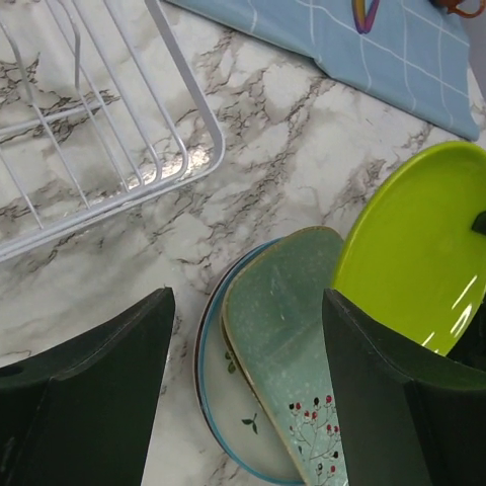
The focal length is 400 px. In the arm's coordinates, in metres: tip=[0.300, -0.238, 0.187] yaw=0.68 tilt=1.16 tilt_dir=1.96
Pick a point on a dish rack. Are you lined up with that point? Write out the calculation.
Dish rack: pixel (34, 169)
Where the gripper would land if lowered straight down: (125, 312)
Error right in the image ≈ -0.068 m
Error up in the image ≈ 0.094 m
Image right, in the arm's axes = (cos(yaw), sin(yaw)) = (cos(0.68), sin(0.68)) = (0.778, 0.629)
Image up, in the arm's axes = (-sin(yaw), cos(yaw)) = (-0.629, 0.778)
Move = error right * image right + error up * image up = -0.068 * (0.778, 0.629) + 0.094 * (-0.629, 0.778) = (-0.112, 0.030) m
Goal = tip + move = (0.300, -0.238) + (-0.112, 0.030) = (0.188, -0.208) m
Distance to move = sqrt((-0.112)^2 + 0.030^2) = 0.116 m
Lined up (within 0.02 m)? 0.116 >= 0.02, so no
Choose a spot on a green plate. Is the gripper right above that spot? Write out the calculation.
Green plate: pixel (415, 267)
Where the gripper would land if lowered straight down: (125, 312)
Error right in the image ≈ 0.126 m
Error up in the image ≈ 0.024 m
Image right, in the arm's axes = (cos(yaw), sin(yaw)) = (cos(0.68), sin(0.68)) = (0.778, 0.629)
Image up, in the arm's axes = (-sin(yaw), cos(yaw)) = (-0.629, 0.778)
Move = error right * image right + error up * image up = 0.126 * (0.778, 0.629) + 0.024 * (-0.629, 0.778) = (0.083, 0.098) m
Goal = tip + move = (0.300, -0.238) + (0.083, 0.098) = (0.383, -0.140) m
Distance to move = sqrt(0.083^2 + 0.098^2) = 0.128 m
Lined up (within 0.02 m)? 0.128 >= 0.02, so no
